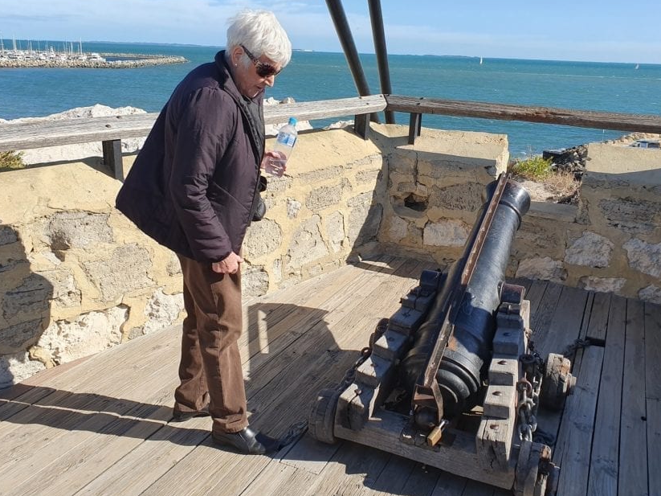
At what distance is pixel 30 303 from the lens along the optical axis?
296 cm

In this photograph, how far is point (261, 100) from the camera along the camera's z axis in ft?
7.96

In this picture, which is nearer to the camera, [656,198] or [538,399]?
[538,399]

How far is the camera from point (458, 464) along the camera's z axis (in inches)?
95.0

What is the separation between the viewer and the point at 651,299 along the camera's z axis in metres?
4.49

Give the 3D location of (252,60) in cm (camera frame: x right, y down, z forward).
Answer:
(-28, -68, 217)

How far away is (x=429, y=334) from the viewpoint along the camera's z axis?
2.67 metres

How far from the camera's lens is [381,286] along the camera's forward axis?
15.2ft

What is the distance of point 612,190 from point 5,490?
4.15 m

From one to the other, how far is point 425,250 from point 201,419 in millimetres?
2929

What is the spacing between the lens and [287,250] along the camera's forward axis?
14.3 ft

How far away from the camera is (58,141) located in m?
2.87

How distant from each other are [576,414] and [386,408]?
1.01 metres

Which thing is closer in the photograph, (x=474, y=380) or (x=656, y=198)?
(x=474, y=380)

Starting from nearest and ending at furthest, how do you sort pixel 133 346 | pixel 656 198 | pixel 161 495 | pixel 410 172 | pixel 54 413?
pixel 161 495 → pixel 54 413 → pixel 133 346 → pixel 656 198 → pixel 410 172

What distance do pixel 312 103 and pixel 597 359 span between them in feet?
8.24

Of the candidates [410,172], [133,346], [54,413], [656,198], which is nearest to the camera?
[54,413]

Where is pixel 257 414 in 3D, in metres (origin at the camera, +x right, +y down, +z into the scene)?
(-0.35, 0.80, 2.91)

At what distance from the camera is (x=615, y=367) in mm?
3529

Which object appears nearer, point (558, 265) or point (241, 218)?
point (241, 218)

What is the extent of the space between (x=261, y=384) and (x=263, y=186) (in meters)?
1.14

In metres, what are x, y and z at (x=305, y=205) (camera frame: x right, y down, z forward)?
(-0.18, -0.31, 4.41)

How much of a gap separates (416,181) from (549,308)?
1.54 metres
